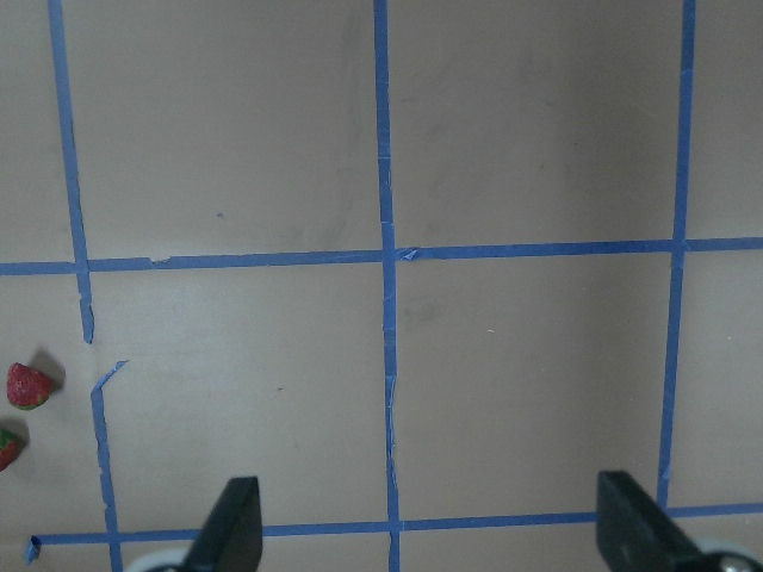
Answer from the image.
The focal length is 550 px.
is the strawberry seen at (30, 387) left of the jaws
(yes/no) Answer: Yes.
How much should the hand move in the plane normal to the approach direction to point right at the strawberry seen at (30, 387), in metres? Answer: 0.287 left / 0.047 down
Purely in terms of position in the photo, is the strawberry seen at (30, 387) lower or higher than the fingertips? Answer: Higher.
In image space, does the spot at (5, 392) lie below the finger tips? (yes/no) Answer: No.
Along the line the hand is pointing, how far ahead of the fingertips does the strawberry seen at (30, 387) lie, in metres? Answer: 0.258
